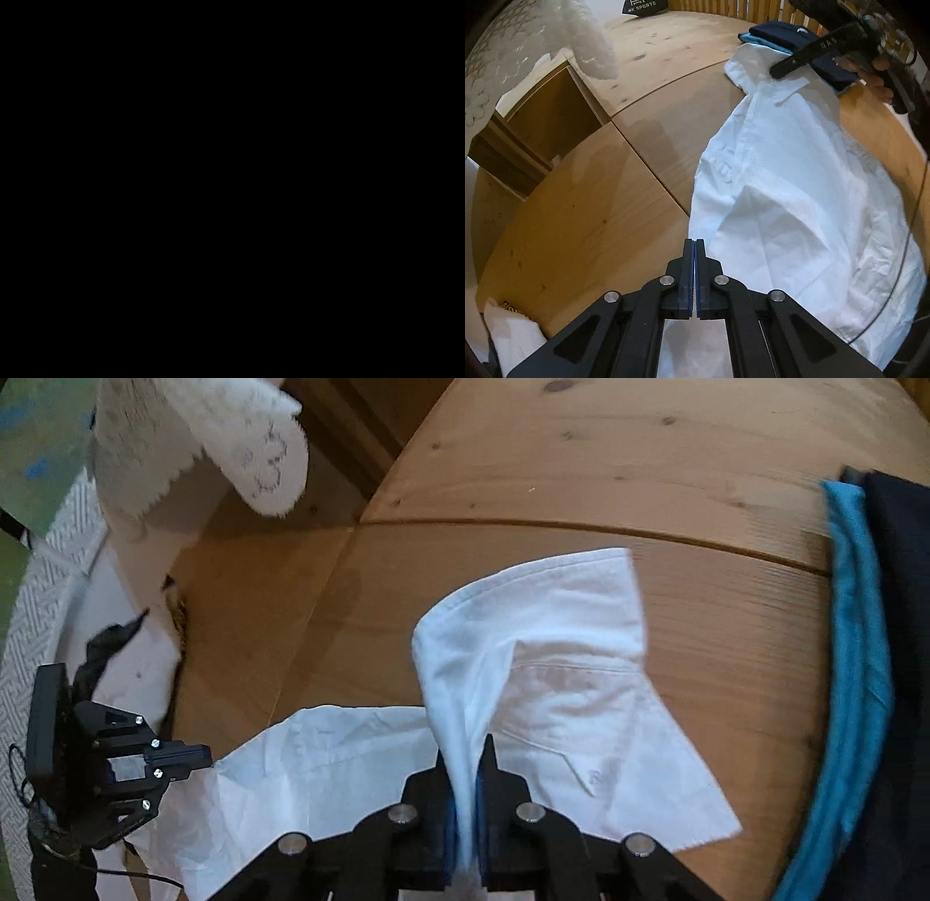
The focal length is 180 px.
If you stretched a string from the point at column 703, row 250 straight to the wooden table at column 586, row 220, how long would it be? About 14.9 cm, straight-line.
Estimate depth: the point at column 725, row 69. That's 24.5 cm.
Which sits further from the lens, the point at column 703, row 249 or the point at column 677, row 181? The point at column 677, row 181, I'd say.
